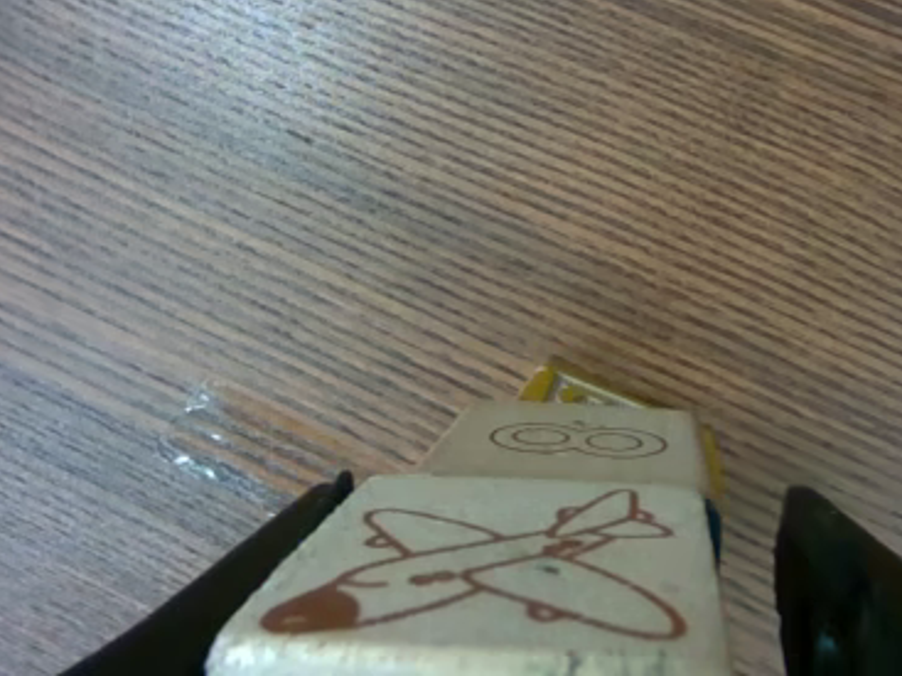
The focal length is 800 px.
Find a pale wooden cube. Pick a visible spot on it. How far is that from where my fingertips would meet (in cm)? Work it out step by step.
Where the fingertips would meet: pixel (563, 523), depth ~ 9.5 cm
Pale wooden cube: pixel (470, 576), depth ~ 6.0 cm
Ahead = object depth - fingertip depth = 6.0 - 9.5 = -3.5 cm
Right of the fingertips ~ -0.7 cm
Down from the fingertips ~ -0.9 cm
Total distance = sqrt(ahead**2 + right**2 + down**2) = sqrt((-3.5)**2 + (-0.7)**2 + (-0.9)**2) = 3.7 cm
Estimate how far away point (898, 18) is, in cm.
12.8
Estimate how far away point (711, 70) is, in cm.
13.1
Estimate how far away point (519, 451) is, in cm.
9.2
